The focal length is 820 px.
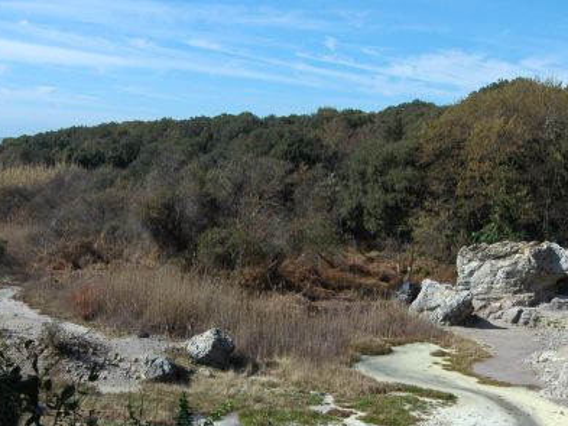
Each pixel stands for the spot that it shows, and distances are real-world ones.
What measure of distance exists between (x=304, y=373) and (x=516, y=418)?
10.1 feet

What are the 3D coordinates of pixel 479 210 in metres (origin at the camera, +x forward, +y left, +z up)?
(22.81, -5.42, 0.07)

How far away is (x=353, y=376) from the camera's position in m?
12.0

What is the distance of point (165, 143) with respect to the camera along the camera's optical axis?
1475 inches

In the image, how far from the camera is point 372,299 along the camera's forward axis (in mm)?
18192

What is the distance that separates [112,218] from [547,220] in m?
11.5

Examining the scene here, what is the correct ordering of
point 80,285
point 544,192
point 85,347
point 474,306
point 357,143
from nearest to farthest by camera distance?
1. point 85,347
2. point 80,285
3. point 474,306
4. point 544,192
5. point 357,143

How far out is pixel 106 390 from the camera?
34.4ft

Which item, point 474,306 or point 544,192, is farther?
point 544,192

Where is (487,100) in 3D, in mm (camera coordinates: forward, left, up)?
(25085, -6169, 3396)

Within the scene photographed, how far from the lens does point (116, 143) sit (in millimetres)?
38400

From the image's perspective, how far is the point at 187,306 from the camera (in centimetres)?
1404

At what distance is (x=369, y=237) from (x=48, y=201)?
9.63 metres

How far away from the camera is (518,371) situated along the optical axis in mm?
13493

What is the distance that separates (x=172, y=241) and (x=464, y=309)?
22.8ft

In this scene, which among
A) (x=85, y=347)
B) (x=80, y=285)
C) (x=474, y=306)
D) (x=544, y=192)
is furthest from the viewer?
(x=544, y=192)

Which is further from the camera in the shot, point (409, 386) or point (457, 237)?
point (457, 237)

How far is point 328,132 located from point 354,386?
26.0 metres

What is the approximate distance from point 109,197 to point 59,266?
330 centimetres

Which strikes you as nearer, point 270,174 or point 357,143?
point 270,174

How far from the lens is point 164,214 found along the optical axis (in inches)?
760

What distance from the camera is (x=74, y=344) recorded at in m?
11.7

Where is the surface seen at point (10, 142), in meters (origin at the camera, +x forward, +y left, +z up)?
(43.34, 14.27, 3.67)
